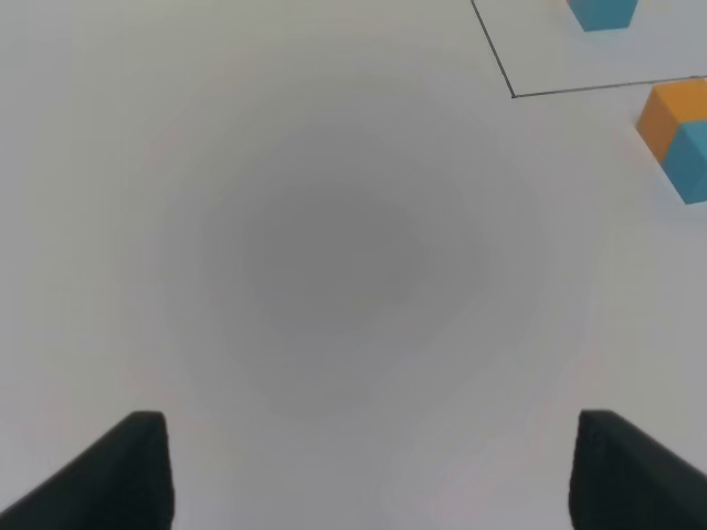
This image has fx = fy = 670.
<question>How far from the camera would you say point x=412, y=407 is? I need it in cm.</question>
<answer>From where the picture was taken, point x=412, y=407 is about 37.4 centimeters away.</answer>
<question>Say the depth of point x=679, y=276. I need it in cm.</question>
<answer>Point x=679, y=276 has a depth from the camera of 42.0 centimeters.</answer>
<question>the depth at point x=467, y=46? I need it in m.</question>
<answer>The camera is separated from point x=467, y=46 by 0.560 meters.</answer>
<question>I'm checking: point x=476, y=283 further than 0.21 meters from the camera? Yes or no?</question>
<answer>Yes</answer>
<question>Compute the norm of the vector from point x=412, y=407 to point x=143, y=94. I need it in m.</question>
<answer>The distance from point x=412, y=407 to point x=143, y=94 is 0.336 meters.</answer>
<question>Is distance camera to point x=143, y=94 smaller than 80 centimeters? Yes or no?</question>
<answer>Yes</answer>
